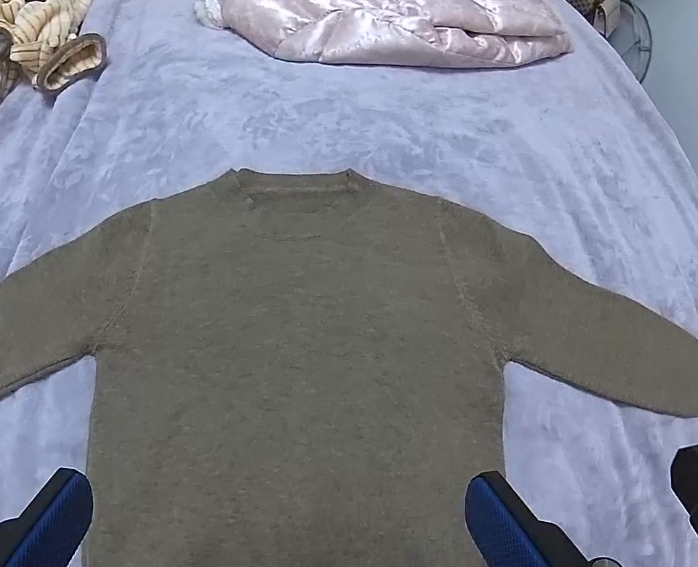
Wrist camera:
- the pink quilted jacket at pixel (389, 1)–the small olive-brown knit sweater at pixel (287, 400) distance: 60.9cm
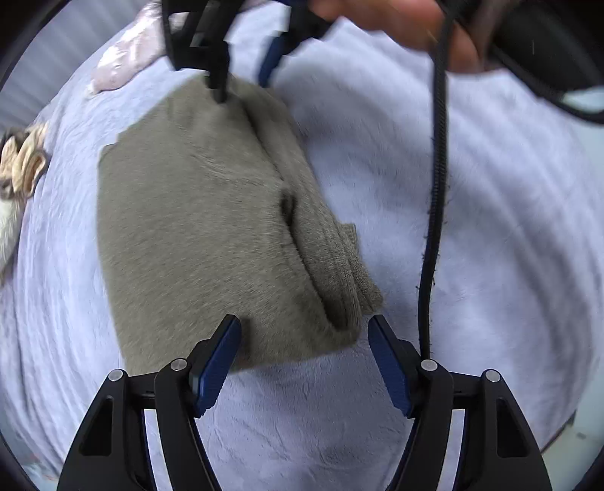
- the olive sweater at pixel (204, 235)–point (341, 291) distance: 9.5cm
